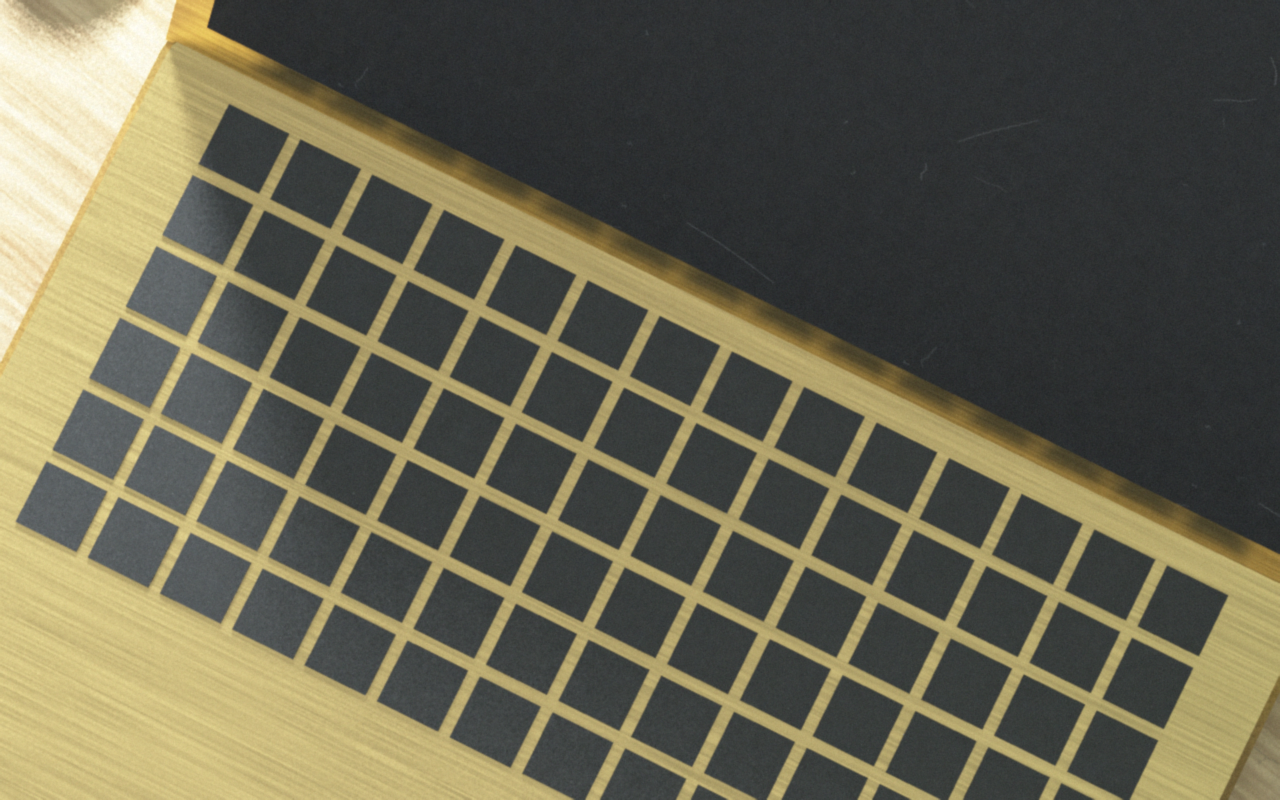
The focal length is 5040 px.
How far does the spot at x=374, y=474 sit from the spot at x=870, y=423 (cm)?
=> roughly 11.7 centimeters
What depth does the camera see the spot at x=74, y=491 at (cm)?
=> roughly 118.4 centimeters
How far back from the lens is the laptop at x=657, y=408 (cm)?
=> roughly 118.6 centimeters
How far into the scene is the spot at x=320, y=343, counting from the camera (cm)?
=> roughly 118.8 centimeters
please estimate depth for the spot at x=601, y=112
Report lengths in cm.
=> roughly 115.8 centimeters
Where along the depth axis is the spot at x=374, y=474, counting from the camera (cm)?
=> roughly 118.5 centimeters
depth from camera for the spot at x=59, y=717
Report lengths in cm.
=> roughly 117.9 centimeters
Depth to the spot at x=171, y=478, please. Report lengths in cm.
=> roughly 118.4 centimeters
